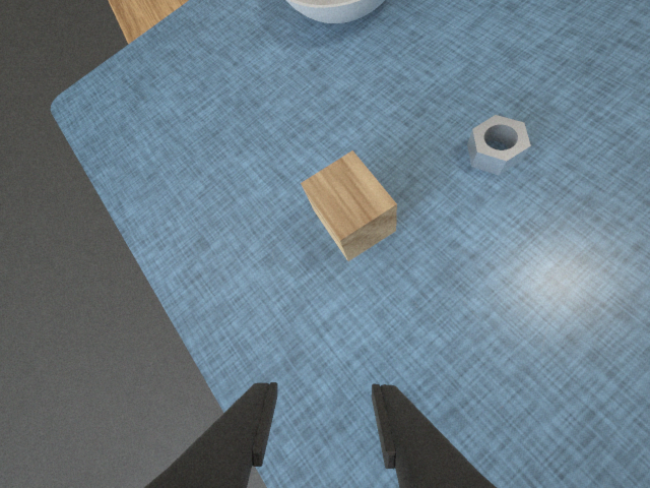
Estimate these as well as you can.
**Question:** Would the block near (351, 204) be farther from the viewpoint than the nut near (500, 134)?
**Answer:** No

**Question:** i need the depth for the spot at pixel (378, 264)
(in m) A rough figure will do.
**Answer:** 0.22 m

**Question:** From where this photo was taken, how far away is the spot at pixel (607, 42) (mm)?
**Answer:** 243 mm

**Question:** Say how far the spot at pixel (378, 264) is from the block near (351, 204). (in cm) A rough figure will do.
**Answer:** 5 cm

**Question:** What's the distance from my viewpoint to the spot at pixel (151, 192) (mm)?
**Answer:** 275 mm

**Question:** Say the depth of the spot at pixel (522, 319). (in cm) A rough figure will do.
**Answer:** 19 cm

